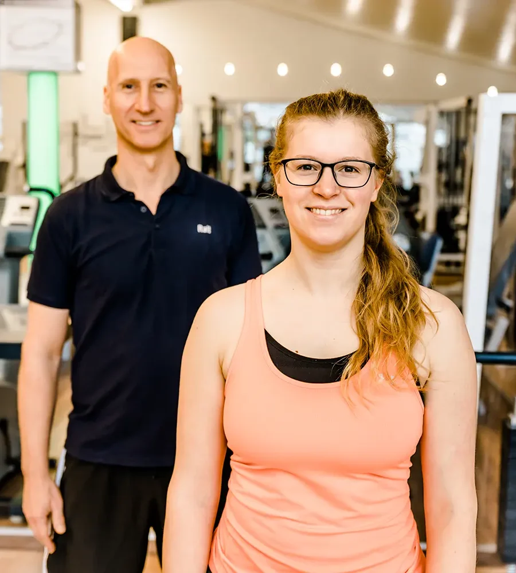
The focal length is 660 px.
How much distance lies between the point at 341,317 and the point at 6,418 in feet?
8.72

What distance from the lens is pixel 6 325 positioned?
2.74 metres

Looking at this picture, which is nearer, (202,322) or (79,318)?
(202,322)

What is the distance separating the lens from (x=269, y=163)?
1.17m

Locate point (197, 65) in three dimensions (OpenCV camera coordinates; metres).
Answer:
(-0.97, -3.54, 10.58)

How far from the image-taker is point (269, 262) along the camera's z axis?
5137mm

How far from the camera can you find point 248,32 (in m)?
10.6

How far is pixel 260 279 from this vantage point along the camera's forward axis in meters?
1.13

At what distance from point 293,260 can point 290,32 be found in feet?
33.9

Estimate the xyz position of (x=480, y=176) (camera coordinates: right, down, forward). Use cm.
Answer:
(79, -39, 235)

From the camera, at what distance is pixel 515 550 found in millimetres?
2404

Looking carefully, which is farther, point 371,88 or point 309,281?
point 371,88

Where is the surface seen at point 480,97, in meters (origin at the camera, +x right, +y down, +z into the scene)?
(0.78, -0.67, 2.33)

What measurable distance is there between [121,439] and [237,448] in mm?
548

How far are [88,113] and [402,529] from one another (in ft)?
34.7

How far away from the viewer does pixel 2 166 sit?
10.2 metres

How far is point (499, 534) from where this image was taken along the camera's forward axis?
7.95 feet

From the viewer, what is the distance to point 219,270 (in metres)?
1.57

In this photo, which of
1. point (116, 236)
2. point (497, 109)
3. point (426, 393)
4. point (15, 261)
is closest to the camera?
point (426, 393)

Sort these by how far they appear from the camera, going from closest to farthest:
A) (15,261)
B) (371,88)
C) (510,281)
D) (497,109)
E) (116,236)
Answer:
1. (116,236)
2. (497,109)
3. (15,261)
4. (510,281)
5. (371,88)

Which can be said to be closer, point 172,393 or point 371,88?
point 172,393

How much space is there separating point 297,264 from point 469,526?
503 mm

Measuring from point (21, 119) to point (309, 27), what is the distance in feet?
16.4
